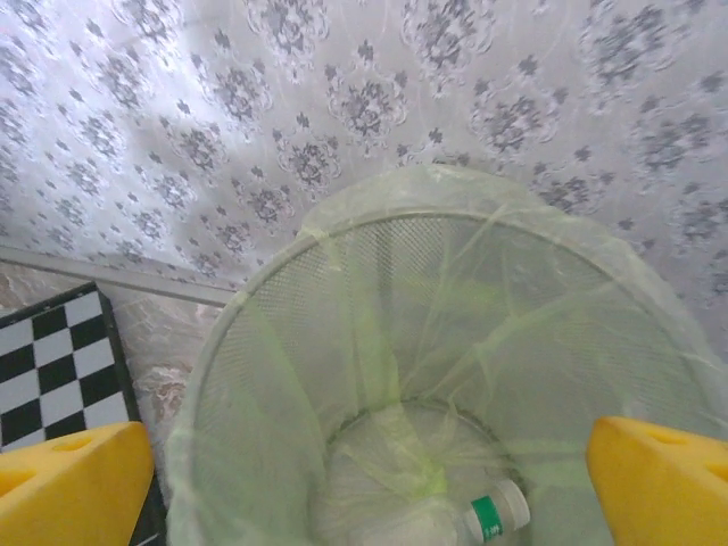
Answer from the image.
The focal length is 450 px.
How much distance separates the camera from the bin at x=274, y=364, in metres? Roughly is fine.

Around 0.29m.

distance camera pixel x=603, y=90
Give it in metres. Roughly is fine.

Looks like 0.31m.

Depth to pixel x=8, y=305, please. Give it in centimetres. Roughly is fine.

Its depth is about 61cm.

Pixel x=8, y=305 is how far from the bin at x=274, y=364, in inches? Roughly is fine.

Close to 21in.

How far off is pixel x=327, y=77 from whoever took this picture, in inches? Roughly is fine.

It's roughly 14in from the lens.

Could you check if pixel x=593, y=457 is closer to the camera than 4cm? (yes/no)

No

